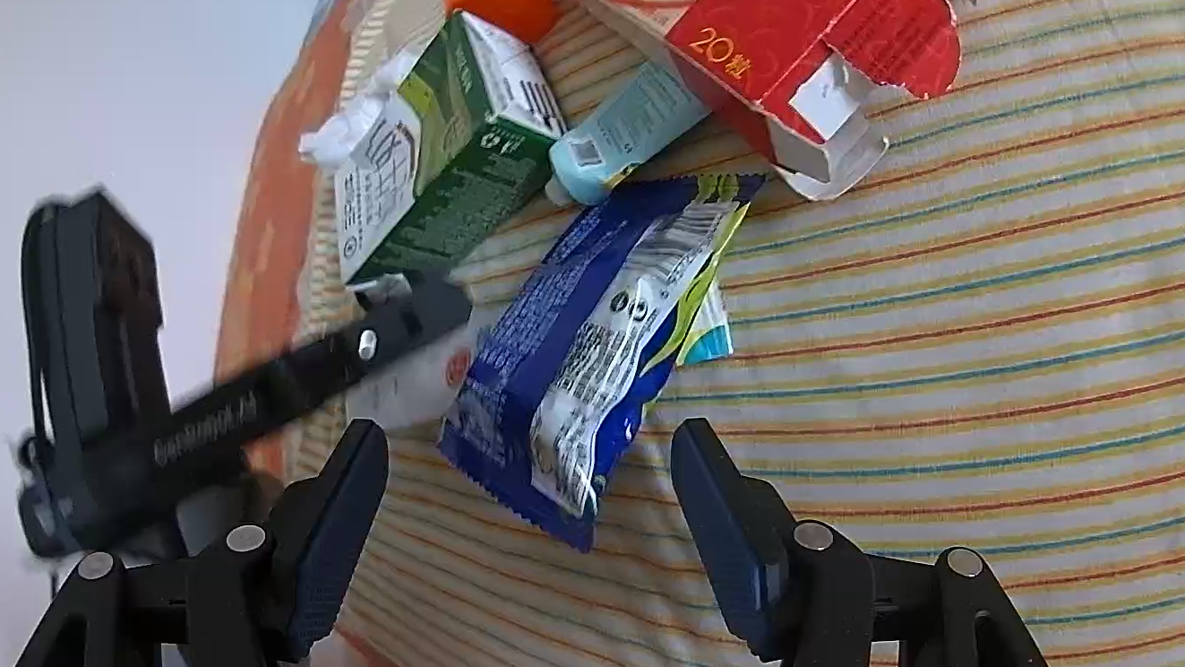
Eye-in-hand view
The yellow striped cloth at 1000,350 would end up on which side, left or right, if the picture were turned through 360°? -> right
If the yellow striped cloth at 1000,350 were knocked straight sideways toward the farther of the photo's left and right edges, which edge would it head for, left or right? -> left
